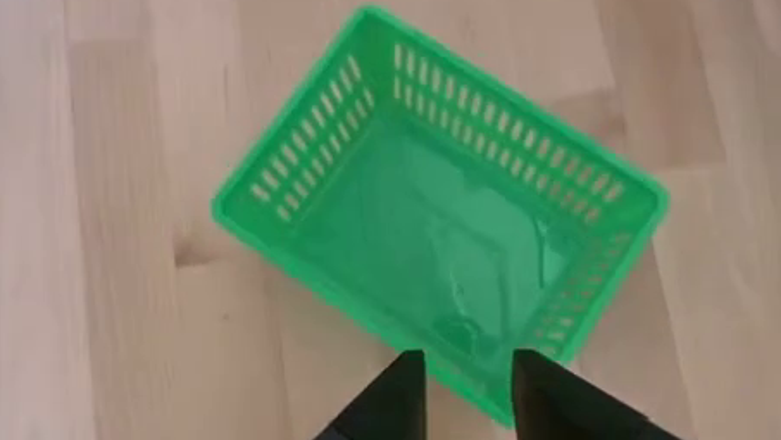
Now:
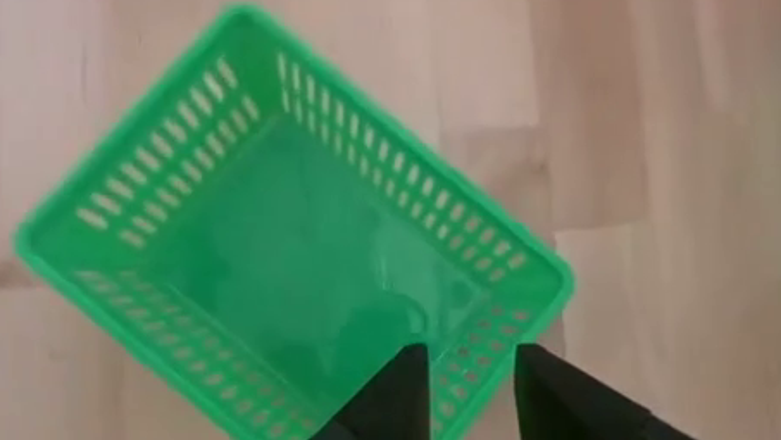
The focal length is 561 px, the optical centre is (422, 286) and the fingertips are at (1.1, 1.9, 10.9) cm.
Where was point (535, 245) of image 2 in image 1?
[632, 172]
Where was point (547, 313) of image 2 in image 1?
[641, 234]
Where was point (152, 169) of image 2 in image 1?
[301, 151]
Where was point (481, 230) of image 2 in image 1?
[580, 169]
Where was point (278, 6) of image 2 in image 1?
[391, 5]
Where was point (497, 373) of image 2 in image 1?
[598, 302]
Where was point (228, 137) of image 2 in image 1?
[352, 123]
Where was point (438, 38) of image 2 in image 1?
[518, 22]
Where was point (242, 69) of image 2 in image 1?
[364, 63]
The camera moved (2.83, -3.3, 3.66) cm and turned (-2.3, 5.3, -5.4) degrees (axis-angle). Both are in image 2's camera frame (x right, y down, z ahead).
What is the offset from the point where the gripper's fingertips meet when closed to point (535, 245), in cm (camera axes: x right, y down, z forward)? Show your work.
Match in image 1: (632, 172)
Lens distortion: small
With the camera's turn undone = (632, 172) rotated by (2.3, -5.3, 5.4) degrees = (587, 170)
Shift in y = 170 - 245 = -75 px
Pixels from centre = 170 - 286 = -116 px
Depth = (focal length · move down - pixels from centre · move ahead) / shift = (561 · (-3.3) - (-116) · 3.66) / (-75) = (-1851.3 - (-424.56)) / (-75) = -1426.74 / (-75) = 19.0 cm
Right of the camera = (x - centre x) · depth / focal length = (535 - 422) · 19.0 / 561 = 3.8 cm
Down from the camera = (y - centre y) · depth / focal length = (245 - 286) · 19.0 / 561 = -1.4 cm
From the fingertips = (right, down, depth) - fingertips = (3.8, -1.4, 19.0) - (1.1, 1.9, 10.9) = (2.7, -3.3, 8.1) cm
If I closed now, would that point be between the fingertips? no
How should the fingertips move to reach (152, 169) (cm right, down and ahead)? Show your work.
Match in image 1: (301, 151)
Lens distortion: small
With the camera's turn undone = (301, 151) rotated by (2.3, -5.3, 5.4) degrees = (259, 110)
Shift in x = 259 - 152 = 107 px
Pixels from centre = 259 - 422 = -163 px
Depth = (focal length · move right - pixels from centre · move ahead) / shift = (561 · 2.83 - (-163) · 3.66) / 107 = (1587.63 - (-596.58)) / 107 = 2184.21 / 107 = 20.4 cm
Right of the camera = (x - centre x) · depth / focal length = (152 - 422) · 20.4 / 561 = -9.8 cm
Down from the camera = (y - centre y) · depth / focal length = (169 - 286) · 20.4 / 561 = -4.3 cm
From the fingertips = (right, down, depth) - fingertips = (-9.8, -4.3, 20.4) - (1.1, 1.9, 10.9) = (-10.9, -6.2, 9.5) cm
If I closed now, would that point be between the fingertips? no
